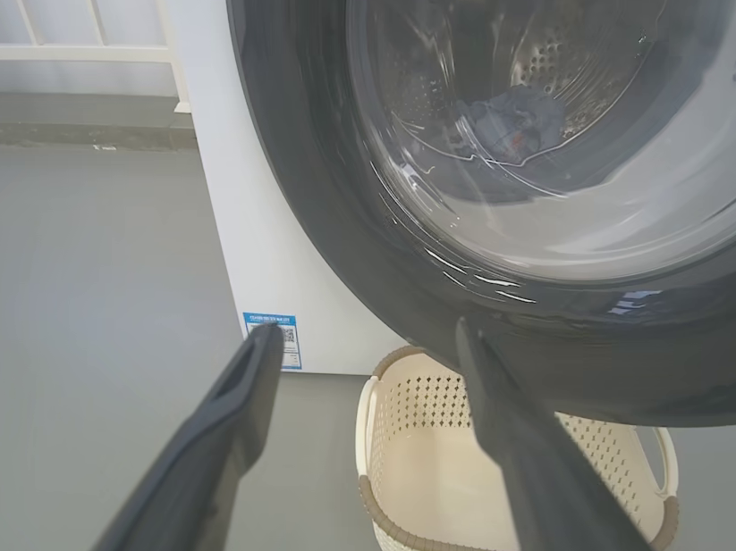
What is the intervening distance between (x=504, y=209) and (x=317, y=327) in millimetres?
266

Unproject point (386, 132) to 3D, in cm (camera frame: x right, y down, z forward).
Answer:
(1.7, -12.8, 38.8)

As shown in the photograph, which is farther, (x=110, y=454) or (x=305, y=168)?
(x=110, y=454)

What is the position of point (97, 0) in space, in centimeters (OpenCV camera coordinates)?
(-59.2, -60.1, 92.1)

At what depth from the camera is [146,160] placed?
1.08m

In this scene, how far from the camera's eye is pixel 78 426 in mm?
564

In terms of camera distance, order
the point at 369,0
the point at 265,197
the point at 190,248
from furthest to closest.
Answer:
the point at 190,248 > the point at 265,197 > the point at 369,0

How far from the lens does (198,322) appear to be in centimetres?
70.1

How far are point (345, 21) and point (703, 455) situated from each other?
25.63 inches

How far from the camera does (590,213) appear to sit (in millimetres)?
443

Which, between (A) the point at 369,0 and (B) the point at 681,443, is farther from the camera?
(B) the point at 681,443

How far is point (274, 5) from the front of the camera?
0.30 meters

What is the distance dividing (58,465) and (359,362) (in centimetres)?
37.6

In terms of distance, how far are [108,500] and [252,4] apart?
52.4 cm

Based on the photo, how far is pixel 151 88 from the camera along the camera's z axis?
3.529 ft

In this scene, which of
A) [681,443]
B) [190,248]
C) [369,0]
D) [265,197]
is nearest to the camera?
[369,0]

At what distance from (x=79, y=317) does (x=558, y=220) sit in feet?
2.35

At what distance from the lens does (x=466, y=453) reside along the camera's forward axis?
54.5cm

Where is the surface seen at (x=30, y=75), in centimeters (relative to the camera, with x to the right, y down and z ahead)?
(-84.5, -50.2, 106.9)

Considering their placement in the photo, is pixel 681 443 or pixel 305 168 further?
pixel 681 443

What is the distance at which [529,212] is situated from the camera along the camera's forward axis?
446 mm

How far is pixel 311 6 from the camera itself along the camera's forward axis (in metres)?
0.30

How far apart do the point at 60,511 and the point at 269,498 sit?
0.23 meters
